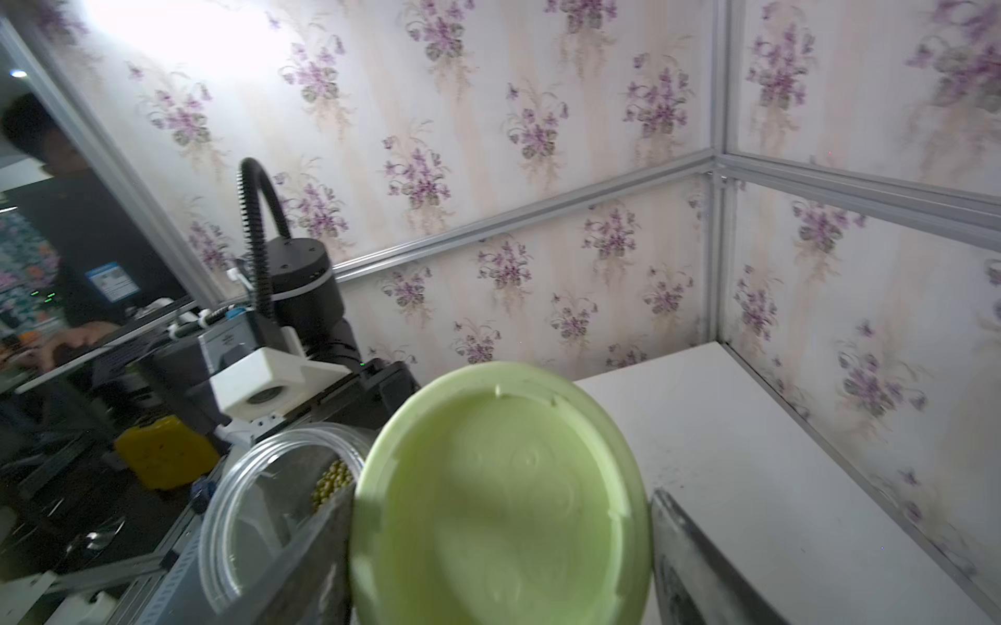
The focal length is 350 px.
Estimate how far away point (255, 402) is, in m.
0.190
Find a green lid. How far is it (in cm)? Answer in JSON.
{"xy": [502, 519], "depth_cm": 9.3}
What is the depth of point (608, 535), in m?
0.087
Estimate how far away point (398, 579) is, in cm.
8.2
